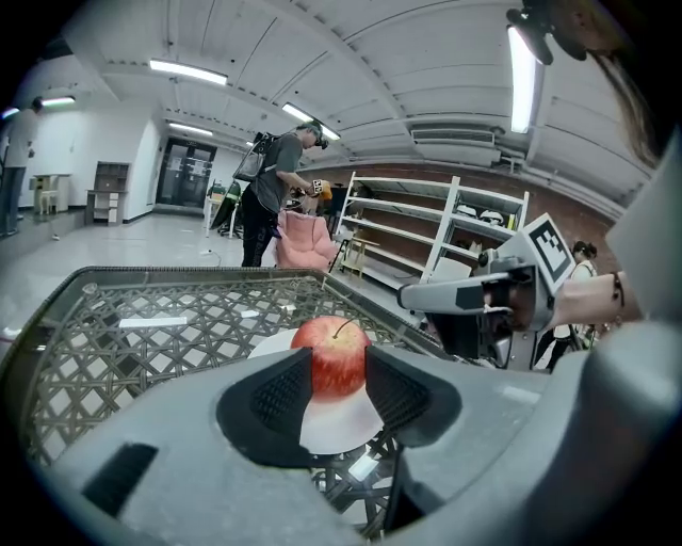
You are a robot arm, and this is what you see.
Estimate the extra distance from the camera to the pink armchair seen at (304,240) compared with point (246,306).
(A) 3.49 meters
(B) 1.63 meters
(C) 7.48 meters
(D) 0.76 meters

B

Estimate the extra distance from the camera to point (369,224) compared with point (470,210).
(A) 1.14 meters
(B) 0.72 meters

A

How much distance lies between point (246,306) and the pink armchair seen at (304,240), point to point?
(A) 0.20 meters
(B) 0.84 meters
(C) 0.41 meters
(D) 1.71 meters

D

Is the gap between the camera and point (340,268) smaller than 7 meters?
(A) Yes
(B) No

A

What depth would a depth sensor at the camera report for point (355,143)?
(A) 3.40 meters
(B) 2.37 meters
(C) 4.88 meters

A

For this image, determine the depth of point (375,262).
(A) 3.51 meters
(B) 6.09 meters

A

